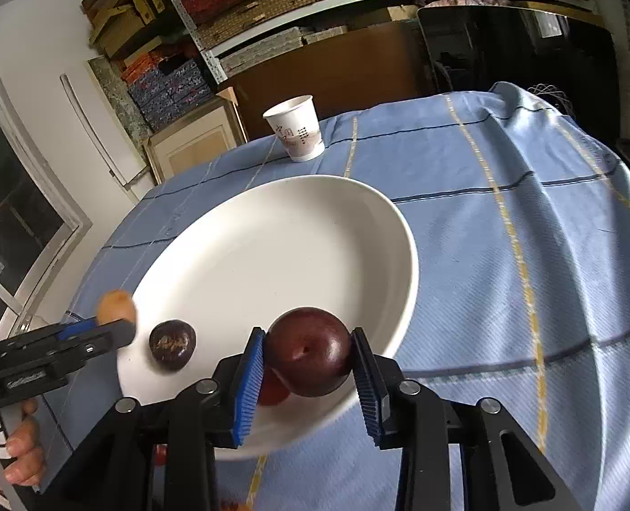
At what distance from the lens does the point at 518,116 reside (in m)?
0.262

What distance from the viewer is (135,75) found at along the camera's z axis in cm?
110.5

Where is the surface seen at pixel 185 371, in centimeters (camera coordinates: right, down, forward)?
(-10.1, 9.0, 18.7)

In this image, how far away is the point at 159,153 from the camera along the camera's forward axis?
130.1 centimetres

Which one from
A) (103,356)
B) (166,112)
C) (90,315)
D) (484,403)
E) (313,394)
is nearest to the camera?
(484,403)

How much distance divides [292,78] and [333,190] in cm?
104.6

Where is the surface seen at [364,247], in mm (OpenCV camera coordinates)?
(37, -6, 208)

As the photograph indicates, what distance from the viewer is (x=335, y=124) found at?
433mm

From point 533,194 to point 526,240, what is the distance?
0.051m

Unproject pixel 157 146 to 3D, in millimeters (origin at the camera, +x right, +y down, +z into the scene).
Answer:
(-872, -614, 1282)

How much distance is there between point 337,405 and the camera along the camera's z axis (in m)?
0.111

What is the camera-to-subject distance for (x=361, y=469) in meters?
0.113

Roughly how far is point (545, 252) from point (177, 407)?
0.745ft

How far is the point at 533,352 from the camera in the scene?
117mm

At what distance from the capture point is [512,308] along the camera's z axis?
5.55 inches

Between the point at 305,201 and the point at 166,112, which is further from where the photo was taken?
the point at 166,112

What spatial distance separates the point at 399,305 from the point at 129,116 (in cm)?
178.1

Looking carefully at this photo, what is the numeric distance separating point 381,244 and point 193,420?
0.165 metres

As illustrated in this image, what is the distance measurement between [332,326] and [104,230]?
1.526 metres

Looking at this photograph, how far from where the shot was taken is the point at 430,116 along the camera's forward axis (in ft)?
1.166

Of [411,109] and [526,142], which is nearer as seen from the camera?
[526,142]

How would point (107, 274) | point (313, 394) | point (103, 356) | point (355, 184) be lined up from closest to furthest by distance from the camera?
point (313, 394) → point (355, 184) → point (103, 356) → point (107, 274)

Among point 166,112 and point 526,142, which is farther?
point 166,112
